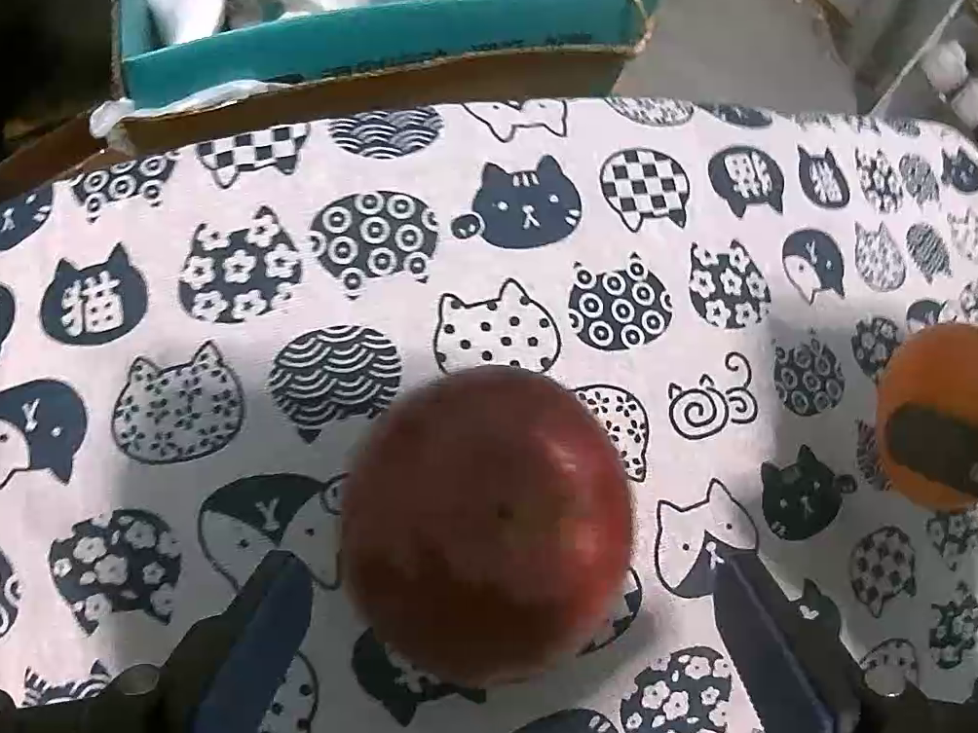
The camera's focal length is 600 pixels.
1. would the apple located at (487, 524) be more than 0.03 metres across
Yes
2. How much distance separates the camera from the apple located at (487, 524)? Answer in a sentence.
From the lens, the apple located at (487, 524) is about 11.5 centimetres away.
